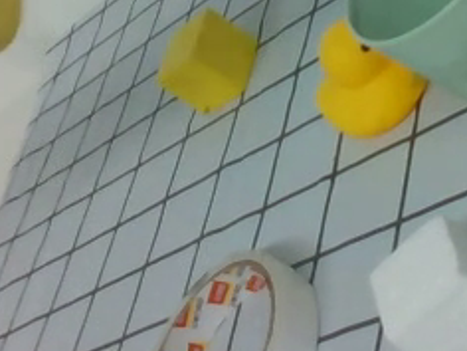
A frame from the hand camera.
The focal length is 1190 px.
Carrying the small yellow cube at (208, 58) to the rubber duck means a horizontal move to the right in the frame.
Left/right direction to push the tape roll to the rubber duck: right.
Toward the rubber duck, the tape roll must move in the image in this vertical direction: up.
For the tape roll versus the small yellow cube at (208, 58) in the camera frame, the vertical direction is down.
